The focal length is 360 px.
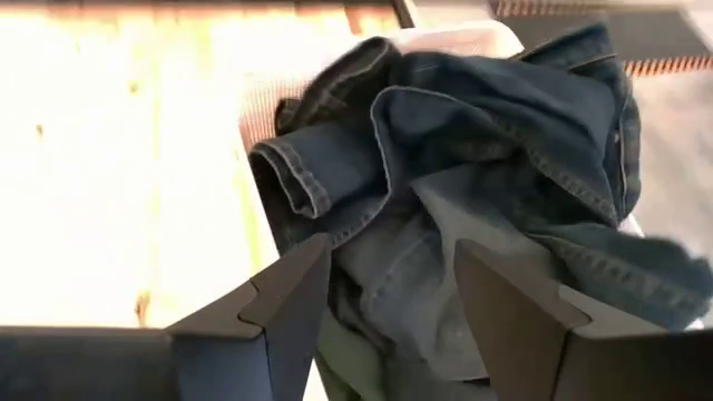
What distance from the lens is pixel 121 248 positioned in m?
0.41

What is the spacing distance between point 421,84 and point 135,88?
39.8 cm

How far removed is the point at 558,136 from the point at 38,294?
529mm

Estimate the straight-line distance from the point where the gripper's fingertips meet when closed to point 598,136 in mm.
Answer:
263

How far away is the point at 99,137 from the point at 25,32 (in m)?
0.19

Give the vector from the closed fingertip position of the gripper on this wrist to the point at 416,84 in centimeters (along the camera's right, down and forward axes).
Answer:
(4.4, -12.6, 22.3)

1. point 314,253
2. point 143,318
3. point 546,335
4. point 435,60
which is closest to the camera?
point 546,335

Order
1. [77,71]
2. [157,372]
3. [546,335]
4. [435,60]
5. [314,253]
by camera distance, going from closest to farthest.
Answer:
[157,372] → [546,335] → [314,253] → [435,60] → [77,71]

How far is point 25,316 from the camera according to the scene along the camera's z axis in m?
0.37

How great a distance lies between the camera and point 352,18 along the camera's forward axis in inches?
24.86

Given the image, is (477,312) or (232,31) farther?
(232,31)

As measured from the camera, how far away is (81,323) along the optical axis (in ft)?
1.24

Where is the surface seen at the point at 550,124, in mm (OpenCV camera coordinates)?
(156, -62, 290)

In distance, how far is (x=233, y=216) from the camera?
45.7 centimetres

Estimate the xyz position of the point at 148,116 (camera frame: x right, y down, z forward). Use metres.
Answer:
(-0.278, -0.113, 0.480)

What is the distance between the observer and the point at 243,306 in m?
0.07

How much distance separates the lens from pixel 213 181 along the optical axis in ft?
1.54

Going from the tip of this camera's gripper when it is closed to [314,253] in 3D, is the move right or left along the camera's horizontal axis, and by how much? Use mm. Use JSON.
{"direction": "left", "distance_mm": 21}

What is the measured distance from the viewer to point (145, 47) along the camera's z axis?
0.52 meters

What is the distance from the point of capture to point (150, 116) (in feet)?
1.58

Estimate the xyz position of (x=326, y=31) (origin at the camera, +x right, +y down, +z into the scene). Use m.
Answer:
(-0.051, -0.284, 0.606)

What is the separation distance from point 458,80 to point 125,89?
0.44m

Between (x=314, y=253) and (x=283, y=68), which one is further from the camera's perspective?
(x=283, y=68)

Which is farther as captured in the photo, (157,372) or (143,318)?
(143,318)

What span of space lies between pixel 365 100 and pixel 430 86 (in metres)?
0.06

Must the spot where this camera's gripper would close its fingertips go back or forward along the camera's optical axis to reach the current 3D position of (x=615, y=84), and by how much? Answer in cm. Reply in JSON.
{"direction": "forward", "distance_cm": 19.5}

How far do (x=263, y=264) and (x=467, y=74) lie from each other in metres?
0.31
